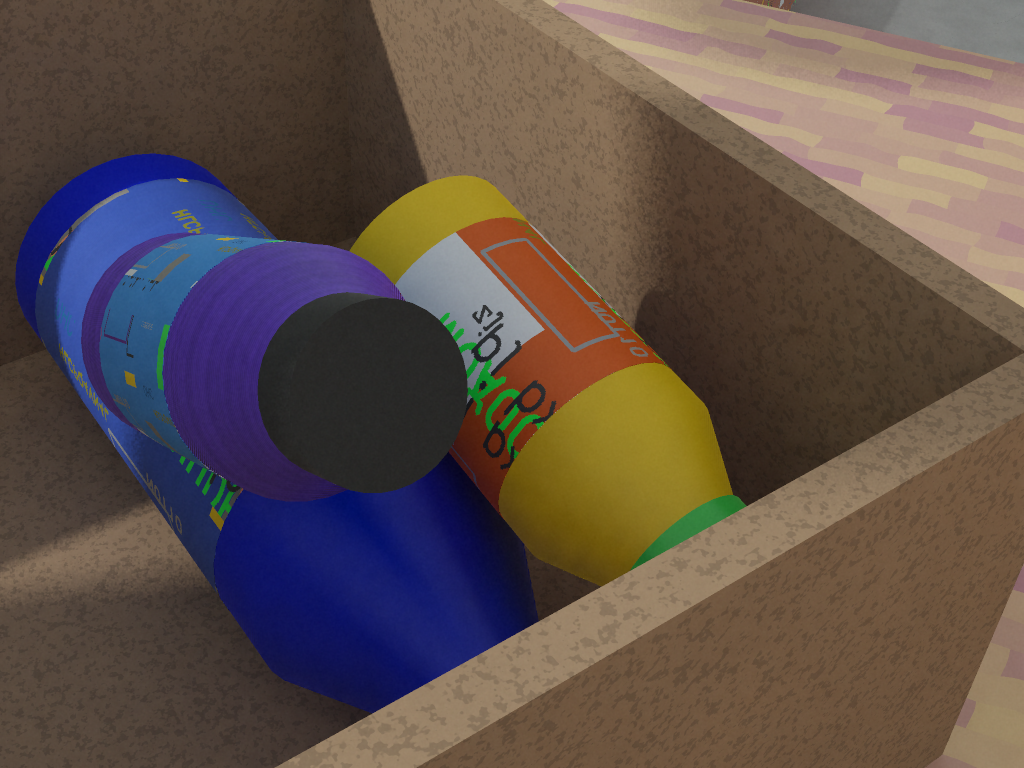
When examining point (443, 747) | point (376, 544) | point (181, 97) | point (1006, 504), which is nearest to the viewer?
point (443, 747)

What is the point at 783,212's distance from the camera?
0.273 metres

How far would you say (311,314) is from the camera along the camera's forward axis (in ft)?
0.669

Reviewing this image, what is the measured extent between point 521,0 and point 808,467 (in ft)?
0.441

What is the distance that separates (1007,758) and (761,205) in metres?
0.144

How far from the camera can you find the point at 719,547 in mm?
198

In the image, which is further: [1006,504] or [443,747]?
[1006,504]

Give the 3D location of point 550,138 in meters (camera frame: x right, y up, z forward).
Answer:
(0.010, 0.061, 0.334)

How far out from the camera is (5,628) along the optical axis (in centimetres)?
32.8

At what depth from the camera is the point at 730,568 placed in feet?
0.640

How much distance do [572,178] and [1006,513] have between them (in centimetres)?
13.7

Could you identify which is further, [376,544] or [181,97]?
[181,97]

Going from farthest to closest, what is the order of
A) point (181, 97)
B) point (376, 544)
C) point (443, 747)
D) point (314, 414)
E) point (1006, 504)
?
1. point (181, 97)
2. point (376, 544)
3. point (1006, 504)
4. point (314, 414)
5. point (443, 747)

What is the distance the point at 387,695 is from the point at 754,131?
0.319m

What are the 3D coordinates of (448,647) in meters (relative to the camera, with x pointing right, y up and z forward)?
(-0.013, -0.052, 0.268)

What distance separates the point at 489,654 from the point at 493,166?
0.204 meters

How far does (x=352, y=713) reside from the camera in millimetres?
313

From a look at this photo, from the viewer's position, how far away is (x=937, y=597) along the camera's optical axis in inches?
9.80

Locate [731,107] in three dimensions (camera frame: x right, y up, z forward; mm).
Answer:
(87, 110, 535)

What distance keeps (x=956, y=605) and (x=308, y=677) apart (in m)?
0.133

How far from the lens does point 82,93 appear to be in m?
0.367

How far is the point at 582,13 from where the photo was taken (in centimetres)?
59.3
